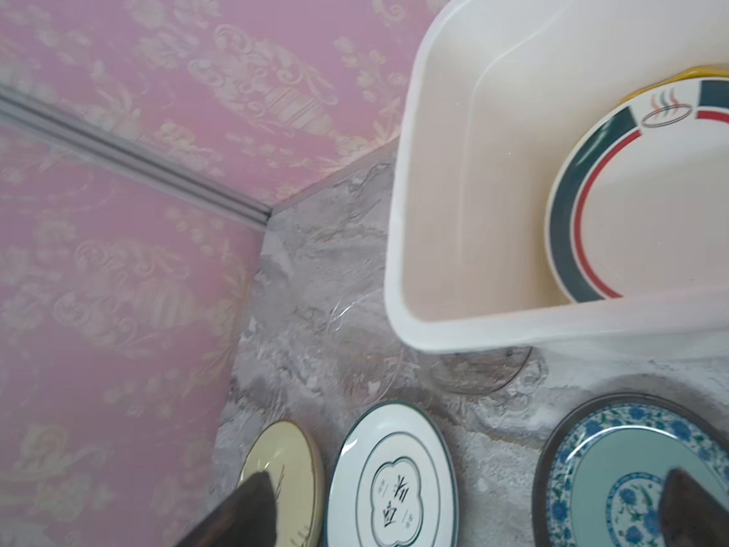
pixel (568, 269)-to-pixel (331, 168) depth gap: 481 millimetres.
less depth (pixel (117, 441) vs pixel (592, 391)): Pixel (592, 391).
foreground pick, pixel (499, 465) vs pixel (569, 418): Pixel (569, 418).
